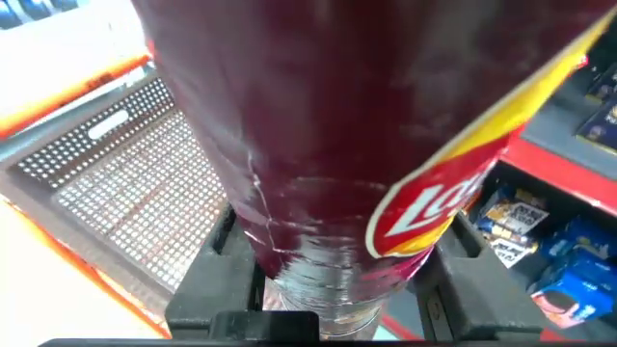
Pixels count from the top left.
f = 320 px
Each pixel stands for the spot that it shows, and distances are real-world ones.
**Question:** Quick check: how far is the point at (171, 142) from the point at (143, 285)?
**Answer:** 255 mm.

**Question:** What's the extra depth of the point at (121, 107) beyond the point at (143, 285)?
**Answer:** 108 mm.

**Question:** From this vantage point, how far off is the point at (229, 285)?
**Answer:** 74 mm.

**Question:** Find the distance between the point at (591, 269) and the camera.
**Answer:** 674 mm.

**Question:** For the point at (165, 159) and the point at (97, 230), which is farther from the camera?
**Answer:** The point at (165, 159).

